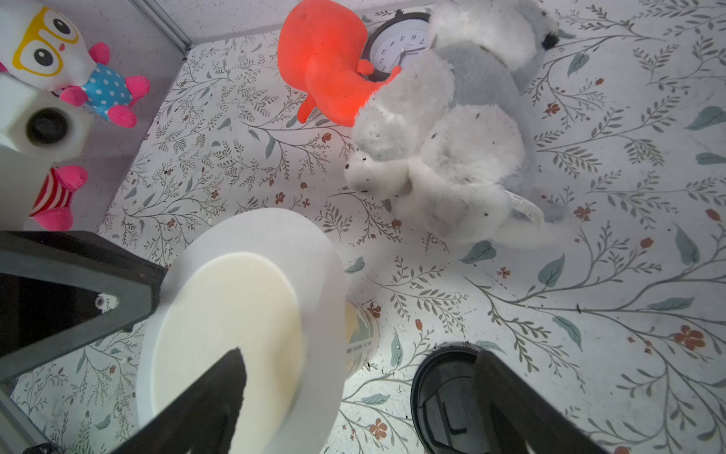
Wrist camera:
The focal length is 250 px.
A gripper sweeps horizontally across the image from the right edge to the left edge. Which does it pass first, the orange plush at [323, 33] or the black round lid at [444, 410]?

the black round lid

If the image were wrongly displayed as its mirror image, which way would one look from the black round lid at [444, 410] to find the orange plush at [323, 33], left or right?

right

